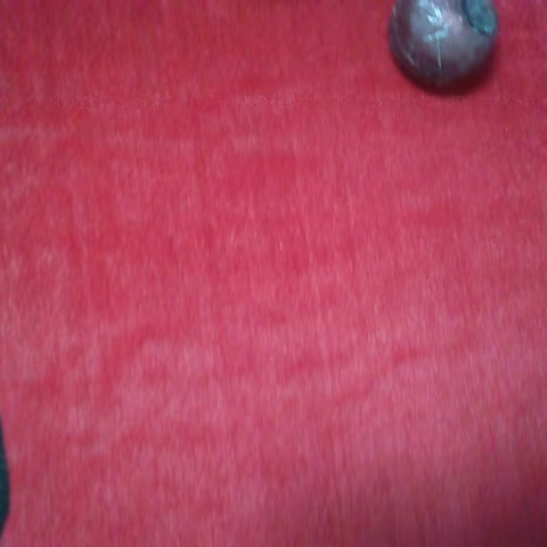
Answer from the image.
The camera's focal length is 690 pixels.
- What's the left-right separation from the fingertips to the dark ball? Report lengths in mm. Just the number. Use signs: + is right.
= +91
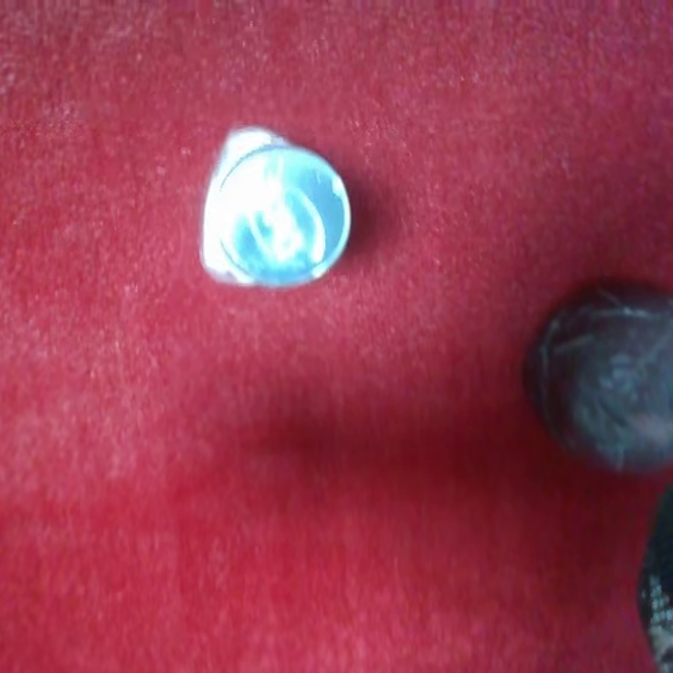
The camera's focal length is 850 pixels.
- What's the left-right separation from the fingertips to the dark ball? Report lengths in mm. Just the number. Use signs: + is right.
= +97
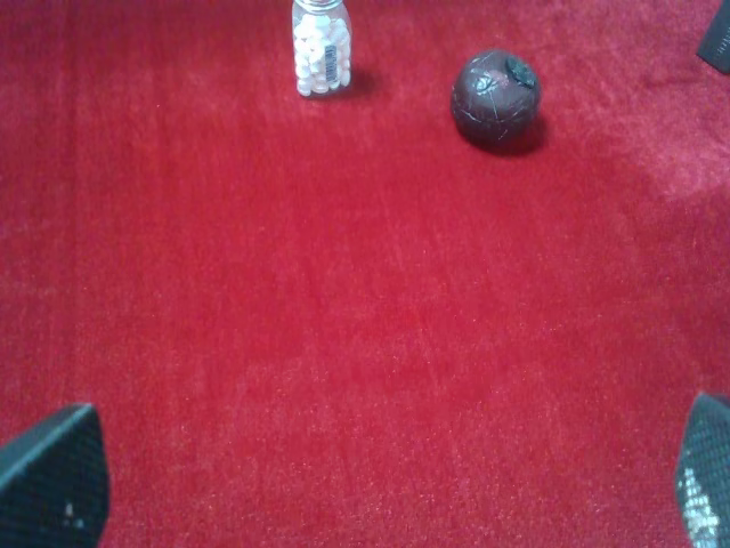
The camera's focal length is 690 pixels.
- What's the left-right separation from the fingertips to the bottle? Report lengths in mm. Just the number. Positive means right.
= -35
